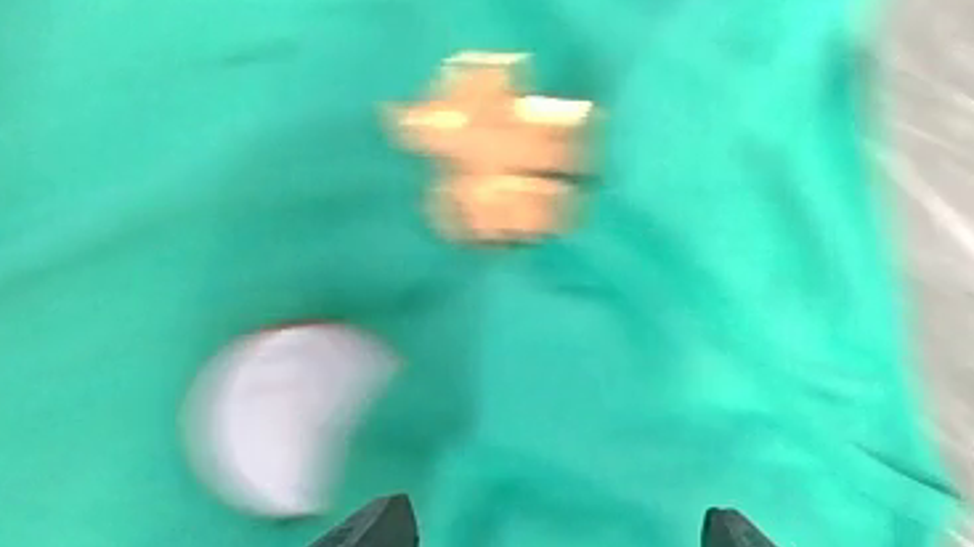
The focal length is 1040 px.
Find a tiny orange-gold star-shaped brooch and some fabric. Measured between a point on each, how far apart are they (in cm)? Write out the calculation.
Tiny orange-gold star-shaped brooch: pixel (508, 147), depth ≈ 24.3 cm
Fabric: pixel (88, 19), depth ≈ 21.7 cm
Difference in the image plane ≈ 8.9 cm
Depth difference = 24.3 - 21.7 = 2.6 cm
Distance = √(difference in the image plane² + depth difference²) = √(8.9² + 2.6²) = 9.3 cm
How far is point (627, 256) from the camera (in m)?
0.246
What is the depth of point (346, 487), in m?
0.225
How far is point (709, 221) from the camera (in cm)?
25.2
